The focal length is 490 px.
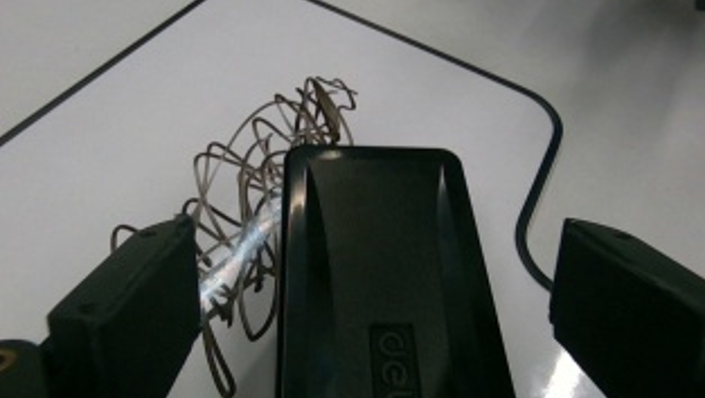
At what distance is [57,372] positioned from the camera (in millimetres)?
60

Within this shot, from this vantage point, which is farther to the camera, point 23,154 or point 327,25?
point 327,25

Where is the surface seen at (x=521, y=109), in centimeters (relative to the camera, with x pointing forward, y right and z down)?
(19.8, 6.7, -3.6)

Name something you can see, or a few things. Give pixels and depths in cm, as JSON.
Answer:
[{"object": "black eraser", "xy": [375, 250], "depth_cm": 11.7}]

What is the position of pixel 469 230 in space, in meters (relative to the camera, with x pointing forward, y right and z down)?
(0.124, 0.029, 0.008)

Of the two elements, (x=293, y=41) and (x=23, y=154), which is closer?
(x=23, y=154)

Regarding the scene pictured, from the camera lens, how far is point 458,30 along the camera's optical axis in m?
0.23

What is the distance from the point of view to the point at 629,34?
0.24 meters

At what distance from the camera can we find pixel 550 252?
6.33 inches

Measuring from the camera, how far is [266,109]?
0.597 feet

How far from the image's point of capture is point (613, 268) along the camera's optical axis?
0.261 ft

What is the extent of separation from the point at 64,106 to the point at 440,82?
5.65 inches

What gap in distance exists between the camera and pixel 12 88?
0.18 meters

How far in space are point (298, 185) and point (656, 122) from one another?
0.539 feet

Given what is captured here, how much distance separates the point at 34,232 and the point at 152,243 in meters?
0.09

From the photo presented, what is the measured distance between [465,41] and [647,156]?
0.09 meters

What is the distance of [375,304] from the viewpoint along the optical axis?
0.356 ft
